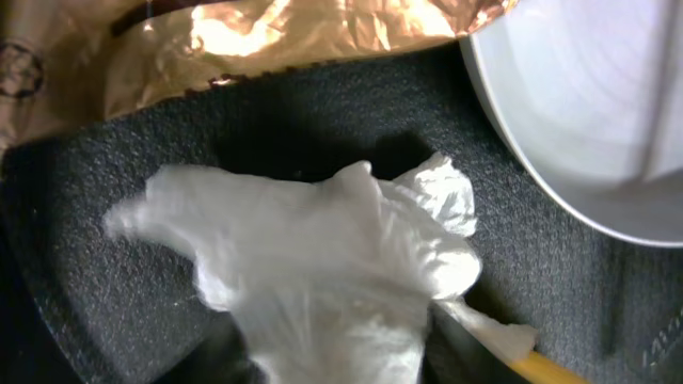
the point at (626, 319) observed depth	0.15 m.
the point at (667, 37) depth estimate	0.11 m.
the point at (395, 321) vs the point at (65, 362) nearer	The point at (395, 321).
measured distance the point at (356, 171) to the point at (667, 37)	0.12 m.
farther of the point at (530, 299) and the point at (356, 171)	The point at (530, 299).
